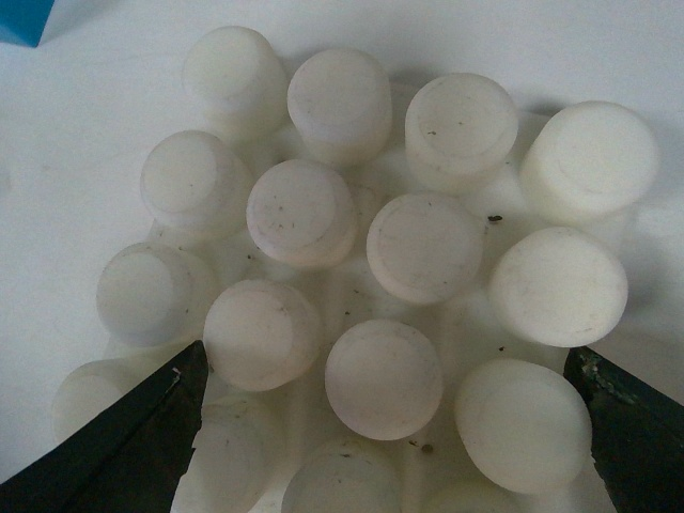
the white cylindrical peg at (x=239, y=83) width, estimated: 0.9 inches
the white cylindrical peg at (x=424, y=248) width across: 1.0 inches
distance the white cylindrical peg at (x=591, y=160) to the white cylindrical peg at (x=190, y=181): 3.5 inches
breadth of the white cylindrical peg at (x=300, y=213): 1.0 inches
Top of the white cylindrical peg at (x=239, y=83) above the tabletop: 1.0 inches
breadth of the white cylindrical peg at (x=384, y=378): 1.0 inches
